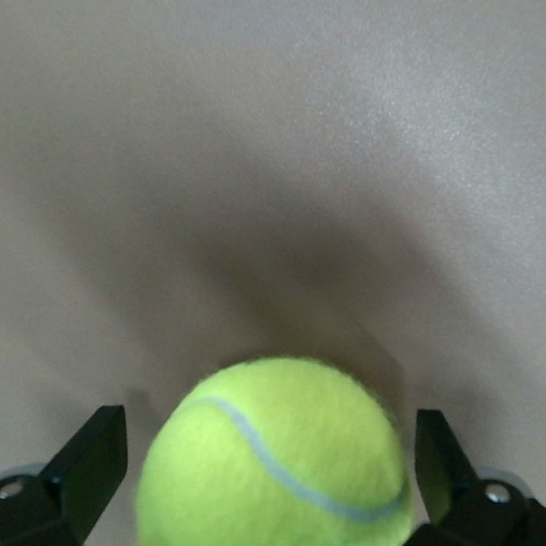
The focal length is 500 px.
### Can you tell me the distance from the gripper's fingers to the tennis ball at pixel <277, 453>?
4.8 cm

